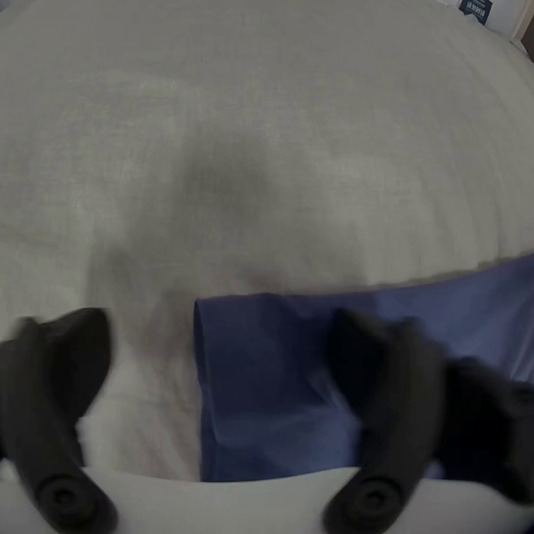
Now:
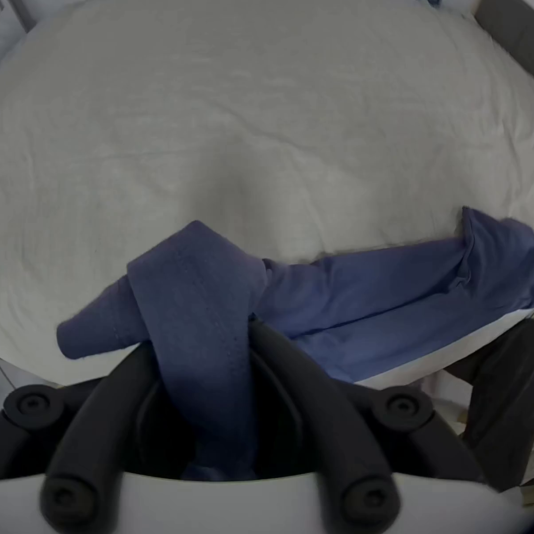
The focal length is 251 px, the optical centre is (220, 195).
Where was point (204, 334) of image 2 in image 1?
moved
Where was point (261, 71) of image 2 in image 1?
[304, 158]
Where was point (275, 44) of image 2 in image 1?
[328, 77]
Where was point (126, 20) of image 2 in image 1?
[65, 17]
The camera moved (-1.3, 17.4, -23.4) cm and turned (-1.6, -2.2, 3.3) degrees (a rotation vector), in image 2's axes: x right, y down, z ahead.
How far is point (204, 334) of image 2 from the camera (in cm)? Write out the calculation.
Match in image 1: it moved, so can't triangulate
Estimated depth ≈ 7.5 cm
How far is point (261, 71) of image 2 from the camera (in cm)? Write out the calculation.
Match in image 1: (304, 158)
Lens distortion: too large to triangulate
Estimated depth ≈ 37.6 cm
